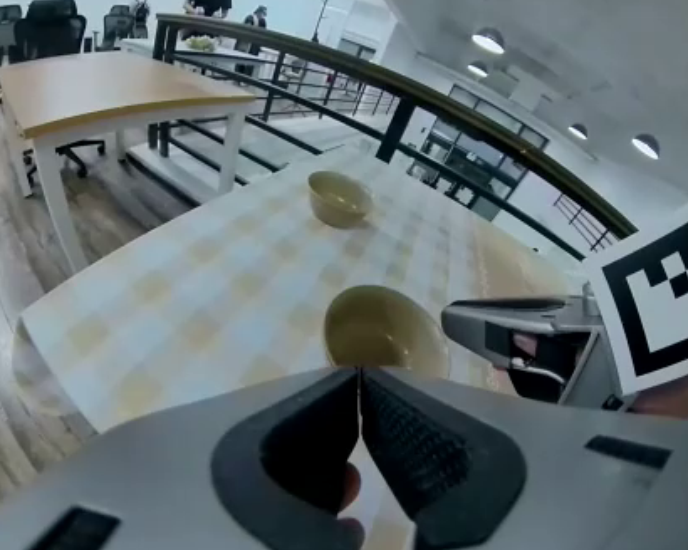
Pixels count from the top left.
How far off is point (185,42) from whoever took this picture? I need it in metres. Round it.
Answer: 1.34m
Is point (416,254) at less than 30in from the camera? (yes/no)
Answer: yes
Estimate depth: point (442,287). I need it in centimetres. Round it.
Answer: 38cm
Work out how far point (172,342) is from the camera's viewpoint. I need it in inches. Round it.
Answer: 8in
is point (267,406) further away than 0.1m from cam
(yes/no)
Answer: no
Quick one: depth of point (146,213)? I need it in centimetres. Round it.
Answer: 126cm
